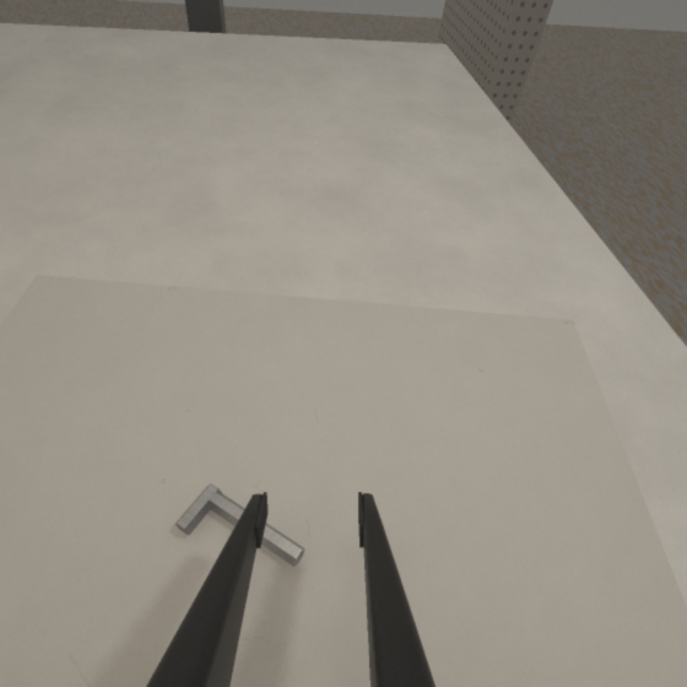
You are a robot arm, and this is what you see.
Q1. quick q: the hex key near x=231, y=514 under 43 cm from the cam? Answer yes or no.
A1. yes

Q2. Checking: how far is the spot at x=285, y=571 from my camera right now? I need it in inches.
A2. About 6.9 in.

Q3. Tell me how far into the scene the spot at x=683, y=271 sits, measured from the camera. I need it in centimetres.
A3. Approximately 190.2 cm.

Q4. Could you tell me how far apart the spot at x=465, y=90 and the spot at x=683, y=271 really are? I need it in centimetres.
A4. Around 186.8 cm, point to point.

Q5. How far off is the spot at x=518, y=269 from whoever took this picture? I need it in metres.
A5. About 0.308 m.

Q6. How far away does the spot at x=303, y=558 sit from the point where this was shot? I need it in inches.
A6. It's roughly 7.1 in from the lens.

